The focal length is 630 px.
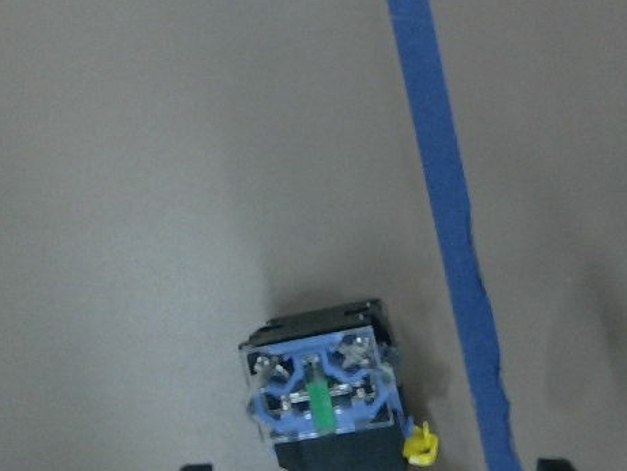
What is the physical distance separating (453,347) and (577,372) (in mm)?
33

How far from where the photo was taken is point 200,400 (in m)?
0.184

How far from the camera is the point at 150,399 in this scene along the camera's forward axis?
18.6 centimetres

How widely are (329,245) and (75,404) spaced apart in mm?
93

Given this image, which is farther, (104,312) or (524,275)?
(104,312)

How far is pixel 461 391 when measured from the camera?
0.559ft

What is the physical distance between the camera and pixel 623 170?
15.5cm

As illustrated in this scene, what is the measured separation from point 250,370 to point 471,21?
0.101m

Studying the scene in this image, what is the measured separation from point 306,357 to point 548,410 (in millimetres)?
70

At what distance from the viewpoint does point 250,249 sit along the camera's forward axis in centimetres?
17.5

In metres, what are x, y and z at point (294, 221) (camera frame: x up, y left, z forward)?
(0.004, 0.005, 0.171)

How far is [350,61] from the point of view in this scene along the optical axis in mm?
163

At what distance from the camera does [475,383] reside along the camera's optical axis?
169 mm

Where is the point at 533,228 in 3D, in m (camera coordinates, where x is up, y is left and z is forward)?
(0.002, -0.056, 0.161)

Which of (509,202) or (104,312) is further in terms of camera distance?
(104,312)

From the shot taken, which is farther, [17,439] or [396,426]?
[17,439]

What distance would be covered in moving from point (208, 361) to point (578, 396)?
0.102 metres

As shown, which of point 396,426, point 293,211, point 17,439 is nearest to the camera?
point 396,426

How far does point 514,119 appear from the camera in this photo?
0.158 m

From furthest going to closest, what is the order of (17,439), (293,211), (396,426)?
(17,439)
(293,211)
(396,426)

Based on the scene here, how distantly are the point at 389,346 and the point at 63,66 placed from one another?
0.383ft

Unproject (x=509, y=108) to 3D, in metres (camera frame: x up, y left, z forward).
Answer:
(0.032, -0.049, 0.158)

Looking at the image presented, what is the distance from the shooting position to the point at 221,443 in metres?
0.184
